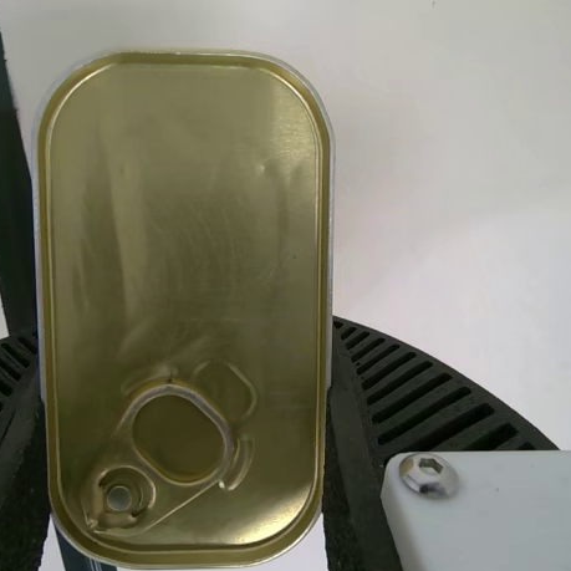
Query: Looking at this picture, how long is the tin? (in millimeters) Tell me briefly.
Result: I'd say 94 mm.
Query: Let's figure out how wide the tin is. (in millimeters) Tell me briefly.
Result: 53 mm, roughly.
